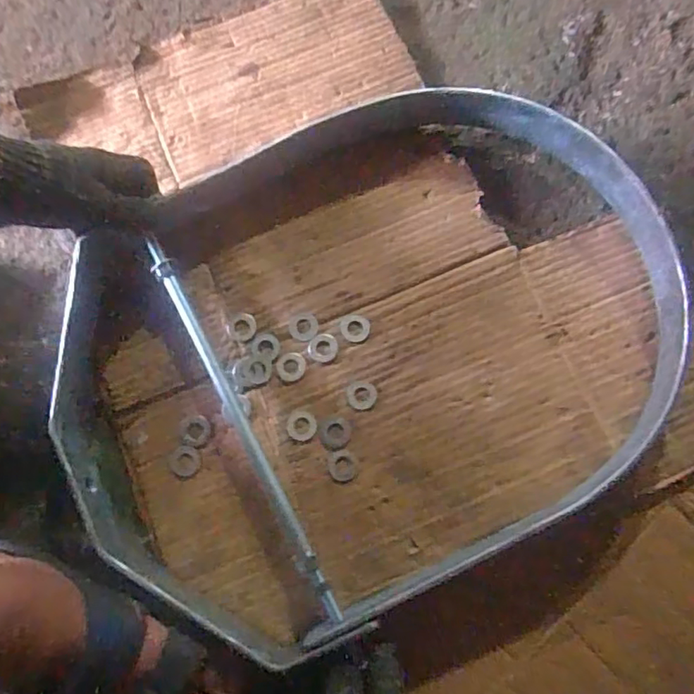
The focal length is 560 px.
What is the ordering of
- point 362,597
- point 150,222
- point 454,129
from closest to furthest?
point 362,597, point 150,222, point 454,129

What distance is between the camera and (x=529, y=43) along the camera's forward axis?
0.57 m

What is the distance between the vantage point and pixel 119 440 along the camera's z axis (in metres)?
0.47

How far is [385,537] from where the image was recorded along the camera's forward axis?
442 mm

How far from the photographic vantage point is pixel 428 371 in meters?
0.47

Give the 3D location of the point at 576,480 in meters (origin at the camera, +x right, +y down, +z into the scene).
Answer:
(0.183, 0.107, 0.446)

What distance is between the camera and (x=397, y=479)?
45.2 centimetres

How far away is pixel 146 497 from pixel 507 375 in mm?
315

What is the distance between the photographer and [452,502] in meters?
0.45

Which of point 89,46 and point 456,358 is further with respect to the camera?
point 89,46

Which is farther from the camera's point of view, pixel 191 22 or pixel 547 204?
pixel 191 22

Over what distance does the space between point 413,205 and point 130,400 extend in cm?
30.3

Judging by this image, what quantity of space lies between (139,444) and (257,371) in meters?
0.12

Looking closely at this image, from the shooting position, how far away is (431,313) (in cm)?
48.7

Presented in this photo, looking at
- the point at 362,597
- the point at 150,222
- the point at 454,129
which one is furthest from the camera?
the point at 454,129

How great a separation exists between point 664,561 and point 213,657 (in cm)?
34.7

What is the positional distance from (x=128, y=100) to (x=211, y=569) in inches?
17.53

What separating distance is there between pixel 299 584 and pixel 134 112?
0.46m

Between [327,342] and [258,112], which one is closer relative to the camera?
[327,342]

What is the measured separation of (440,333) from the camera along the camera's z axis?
48.2cm

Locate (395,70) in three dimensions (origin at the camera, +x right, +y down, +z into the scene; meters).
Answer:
(0.048, -0.271, 0.552)

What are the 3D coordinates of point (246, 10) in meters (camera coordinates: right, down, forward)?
(-0.101, -0.340, 0.572)

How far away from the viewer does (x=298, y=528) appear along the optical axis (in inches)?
16.91
